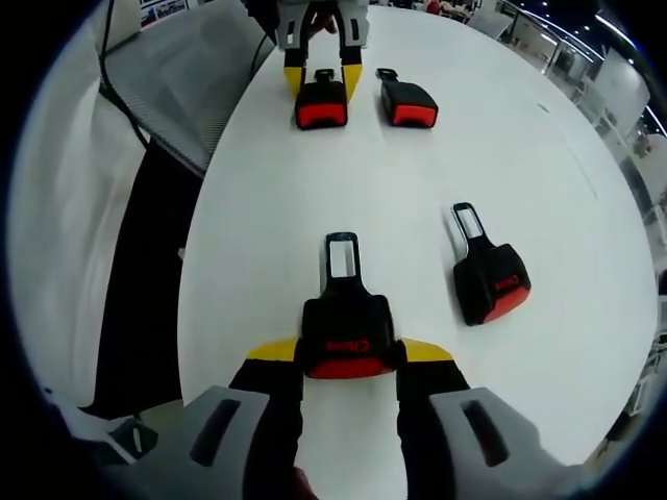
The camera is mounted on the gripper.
- depth of pixel (x=309, y=245)
[mm]
- Pixel (x=309, y=245) sits about 156 millimeters away.
- How much distance lies between pixel (x=519, y=236) and pixel (x=292, y=299), point to point, in mm?
- It comes to 210 millimeters.
- Of the two, pixel (x=312, y=252) and pixel (x=303, y=100), which is closest to the camera?
- Pixel (x=312, y=252) is in front.
- Depth order question: does pixel (x=469, y=379) come after pixel (x=519, y=236) going away from the camera?
- no
- Along the viewing direction, how far away is pixel (x=292, y=299), in mm?
- Pixel (x=292, y=299) sits about 141 millimeters away.
- Pixel (x=394, y=434) — depth, in mm?
- It's roughly 104 millimeters from the lens.
